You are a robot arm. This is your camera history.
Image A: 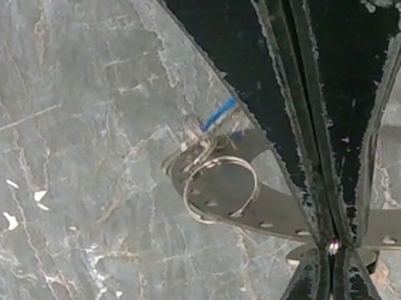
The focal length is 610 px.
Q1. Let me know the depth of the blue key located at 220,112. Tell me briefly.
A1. 33.3 centimetres.

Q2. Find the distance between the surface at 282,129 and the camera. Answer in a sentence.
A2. I'd say 10.6 centimetres.

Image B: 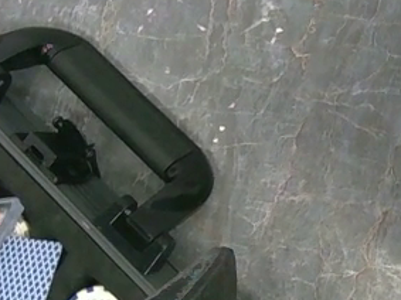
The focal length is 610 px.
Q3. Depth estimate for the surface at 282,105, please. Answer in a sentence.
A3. It's about 32.6 centimetres away.

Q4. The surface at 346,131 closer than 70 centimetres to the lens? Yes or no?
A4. Yes.

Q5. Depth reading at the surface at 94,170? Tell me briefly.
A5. Depth: 34.0 centimetres.

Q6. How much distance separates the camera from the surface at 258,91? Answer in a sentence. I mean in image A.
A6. That's 10.1 centimetres.

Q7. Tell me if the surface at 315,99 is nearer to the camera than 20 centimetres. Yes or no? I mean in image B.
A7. No.

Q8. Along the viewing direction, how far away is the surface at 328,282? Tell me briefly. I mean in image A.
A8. 11.4 centimetres.

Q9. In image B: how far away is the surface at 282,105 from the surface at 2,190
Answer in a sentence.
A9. They're about 14.7 centimetres apart.

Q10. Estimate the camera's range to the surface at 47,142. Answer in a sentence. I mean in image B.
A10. It's 31.3 centimetres away.

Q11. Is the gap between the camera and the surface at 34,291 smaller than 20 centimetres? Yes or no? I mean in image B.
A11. No.

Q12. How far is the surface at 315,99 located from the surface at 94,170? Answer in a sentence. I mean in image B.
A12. My estimate is 12.1 centimetres.

